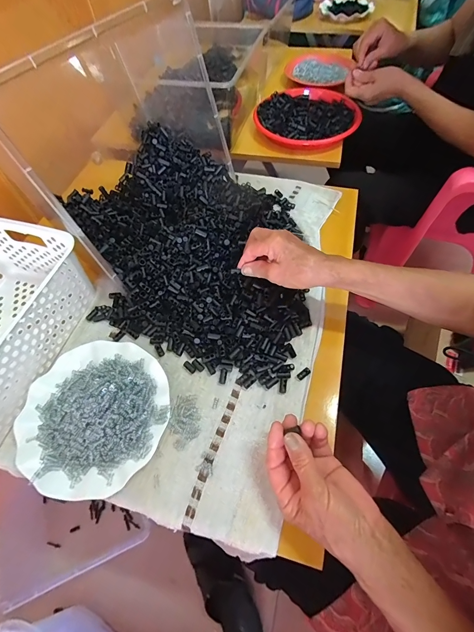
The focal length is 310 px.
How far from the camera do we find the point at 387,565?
0.279 metres

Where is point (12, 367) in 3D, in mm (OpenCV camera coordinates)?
(-269, 60, 376)

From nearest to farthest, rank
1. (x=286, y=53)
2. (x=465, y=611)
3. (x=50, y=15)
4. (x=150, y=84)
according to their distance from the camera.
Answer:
(x=465, y=611)
(x=50, y=15)
(x=150, y=84)
(x=286, y=53)

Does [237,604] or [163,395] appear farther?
[237,604]

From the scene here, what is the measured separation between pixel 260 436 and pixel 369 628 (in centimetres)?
23.4

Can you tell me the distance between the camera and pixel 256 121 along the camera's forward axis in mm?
684

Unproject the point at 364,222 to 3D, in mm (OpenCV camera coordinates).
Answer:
(338, -249, 808)

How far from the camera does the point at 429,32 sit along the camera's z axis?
2.278 feet

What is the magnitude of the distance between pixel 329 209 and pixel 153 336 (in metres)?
0.390

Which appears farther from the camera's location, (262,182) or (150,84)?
(150,84)

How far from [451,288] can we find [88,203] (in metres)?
0.521

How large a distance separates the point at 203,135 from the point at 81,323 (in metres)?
0.504

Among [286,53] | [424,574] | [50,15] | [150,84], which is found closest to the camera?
[424,574]

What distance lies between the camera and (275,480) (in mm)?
330

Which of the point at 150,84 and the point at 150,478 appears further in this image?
the point at 150,84

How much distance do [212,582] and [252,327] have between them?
1.989 feet

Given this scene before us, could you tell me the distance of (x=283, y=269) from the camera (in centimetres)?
38.7

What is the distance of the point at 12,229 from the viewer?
44.3cm

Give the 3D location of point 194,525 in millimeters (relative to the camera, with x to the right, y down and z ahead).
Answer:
(-47, 228, 347)

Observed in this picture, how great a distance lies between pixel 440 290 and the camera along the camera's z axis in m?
0.366

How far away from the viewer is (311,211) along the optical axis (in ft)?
1.874

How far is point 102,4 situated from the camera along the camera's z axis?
0.732 m

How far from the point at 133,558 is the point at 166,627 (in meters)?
0.148
